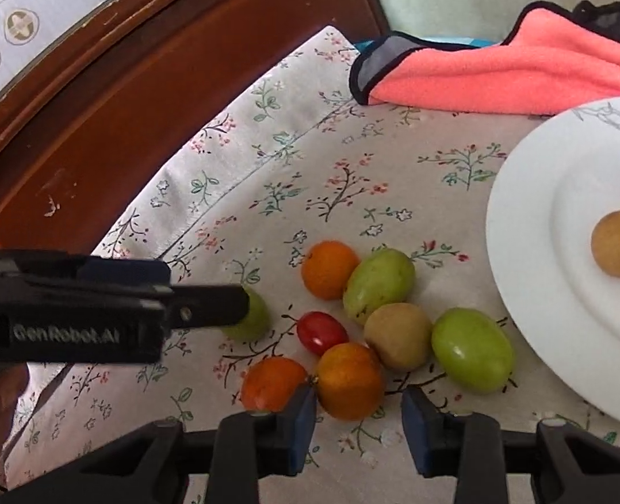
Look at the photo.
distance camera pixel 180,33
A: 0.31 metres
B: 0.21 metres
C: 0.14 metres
A: 0.31 metres
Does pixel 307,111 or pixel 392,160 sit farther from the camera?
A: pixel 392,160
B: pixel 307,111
B: pixel 307,111
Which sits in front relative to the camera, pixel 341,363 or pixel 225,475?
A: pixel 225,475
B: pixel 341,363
A: pixel 225,475
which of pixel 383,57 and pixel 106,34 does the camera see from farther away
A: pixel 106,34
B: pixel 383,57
B: pixel 383,57
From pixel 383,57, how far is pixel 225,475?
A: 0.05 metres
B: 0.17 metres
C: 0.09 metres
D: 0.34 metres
D: 0.34 metres
